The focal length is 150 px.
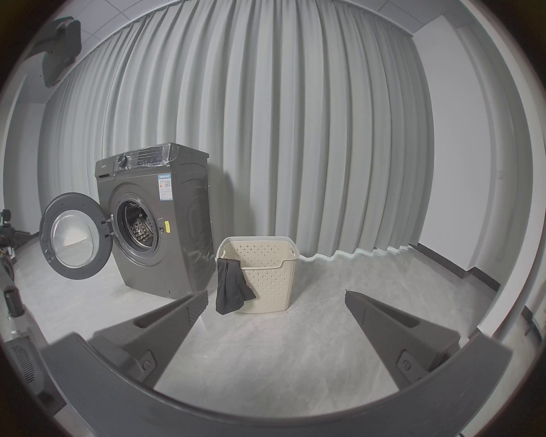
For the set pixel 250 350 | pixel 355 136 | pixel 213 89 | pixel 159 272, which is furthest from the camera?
pixel 355 136

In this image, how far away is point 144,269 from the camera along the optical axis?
2.128 feet

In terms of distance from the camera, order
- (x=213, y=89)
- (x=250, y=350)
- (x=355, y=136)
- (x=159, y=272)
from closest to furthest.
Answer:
1. (x=250, y=350)
2. (x=159, y=272)
3. (x=213, y=89)
4. (x=355, y=136)

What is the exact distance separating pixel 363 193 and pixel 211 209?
1233 mm

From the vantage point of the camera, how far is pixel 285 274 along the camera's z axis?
0.646 meters

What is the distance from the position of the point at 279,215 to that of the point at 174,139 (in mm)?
1059

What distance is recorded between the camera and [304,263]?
1193 mm

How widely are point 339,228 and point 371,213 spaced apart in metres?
0.335

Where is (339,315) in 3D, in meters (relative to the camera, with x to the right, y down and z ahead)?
(0.362, 0.537, 0.689)

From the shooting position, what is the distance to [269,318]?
69.0 centimetres

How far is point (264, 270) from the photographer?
0.627m

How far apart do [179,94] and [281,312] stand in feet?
5.745

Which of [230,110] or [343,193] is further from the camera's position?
[343,193]

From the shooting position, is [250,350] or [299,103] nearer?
[250,350]

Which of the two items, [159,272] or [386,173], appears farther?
[386,173]

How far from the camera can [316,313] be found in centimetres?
71.0

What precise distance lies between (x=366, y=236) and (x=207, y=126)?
1639mm

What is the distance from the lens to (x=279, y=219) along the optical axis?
3.869 feet

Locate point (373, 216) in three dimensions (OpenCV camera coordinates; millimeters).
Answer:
(909, -11, 1199)

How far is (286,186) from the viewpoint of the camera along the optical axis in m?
1.093

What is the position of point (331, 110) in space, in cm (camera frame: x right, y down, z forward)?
(43.7, -82.1, 93.7)

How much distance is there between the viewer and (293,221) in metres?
1.164

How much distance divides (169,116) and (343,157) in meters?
1.410
